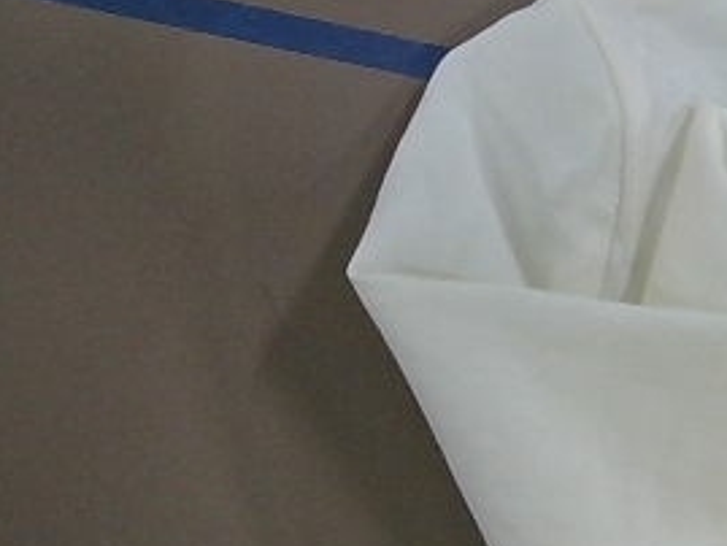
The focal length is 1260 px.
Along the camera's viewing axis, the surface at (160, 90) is 33.2 cm out.
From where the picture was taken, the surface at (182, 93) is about 33.3 cm away.
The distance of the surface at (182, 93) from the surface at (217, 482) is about 10.0 cm.
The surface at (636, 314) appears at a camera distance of 32.3 cm.
